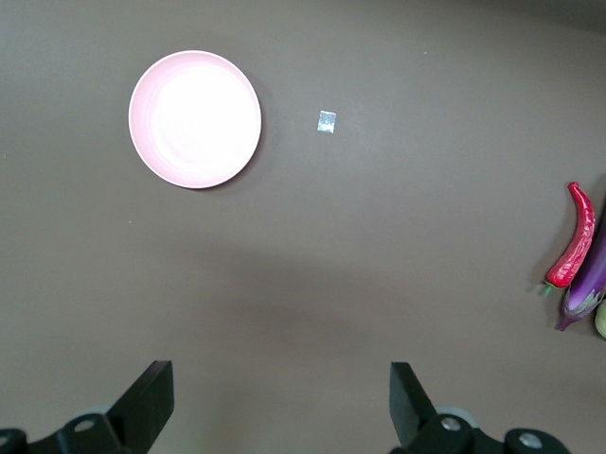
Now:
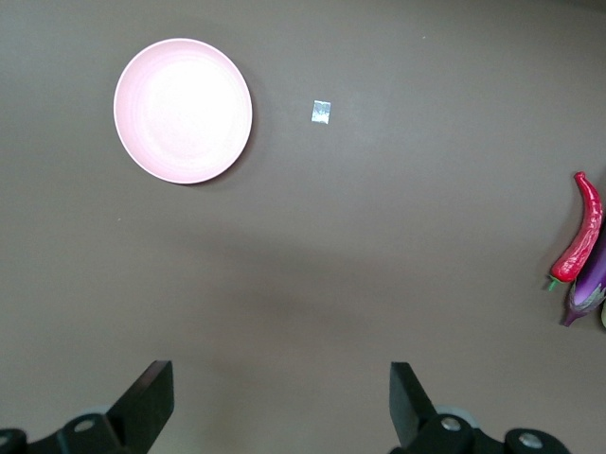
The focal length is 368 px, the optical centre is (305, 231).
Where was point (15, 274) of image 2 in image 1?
[27, 274]
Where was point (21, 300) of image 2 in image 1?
[31, 299]
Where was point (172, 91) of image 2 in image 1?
[185, 99]
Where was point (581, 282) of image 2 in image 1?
[576, 287]
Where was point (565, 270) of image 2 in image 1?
[560, 276]
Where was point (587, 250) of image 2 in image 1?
[581, 256]
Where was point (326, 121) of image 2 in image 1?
[331, 130]
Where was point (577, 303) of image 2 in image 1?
[571, 308]
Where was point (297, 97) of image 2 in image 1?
[304, 108]
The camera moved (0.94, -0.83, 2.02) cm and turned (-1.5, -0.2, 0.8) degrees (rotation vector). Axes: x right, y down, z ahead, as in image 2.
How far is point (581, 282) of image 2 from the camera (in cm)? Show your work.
Same point in image 1: (576, 287)
Lens distortion: small
With the camera's turn undone = (576, 287) rotated by (1.5, 0.2, -0.8) degrees = (578, 274)
Parallax in y = 274 − 282 = -8 px, too small to triangulate
Depth ≈ 52.7 cm
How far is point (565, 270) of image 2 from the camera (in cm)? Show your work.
Same point in image 1: (560, 276)
Lens distortion: small
With the camera's turn undone = (560, 276) rotated by (1.5, 0.2, -0.8) degrees = (562, 263)
Parallax in y = 263 − 270 = -7 px, too small to triangulate
Depth ≈ 52.2 cm
